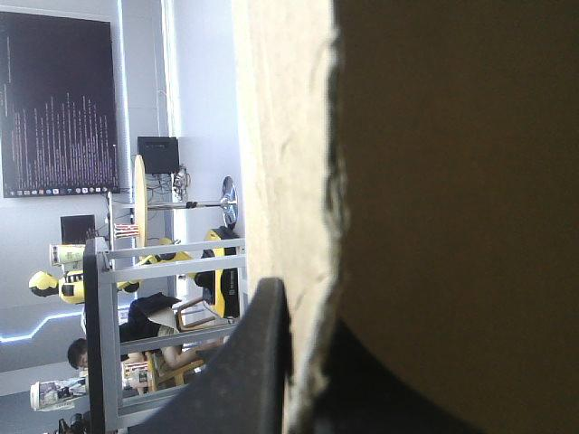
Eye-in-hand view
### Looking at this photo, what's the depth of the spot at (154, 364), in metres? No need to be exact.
3.15 m

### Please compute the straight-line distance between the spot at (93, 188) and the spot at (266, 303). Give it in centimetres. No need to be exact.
574 cm

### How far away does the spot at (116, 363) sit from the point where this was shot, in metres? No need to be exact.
1.77 m

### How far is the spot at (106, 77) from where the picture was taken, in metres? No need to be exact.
5.48 m

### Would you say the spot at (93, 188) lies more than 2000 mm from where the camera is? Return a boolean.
True

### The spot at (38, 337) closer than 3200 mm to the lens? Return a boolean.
False

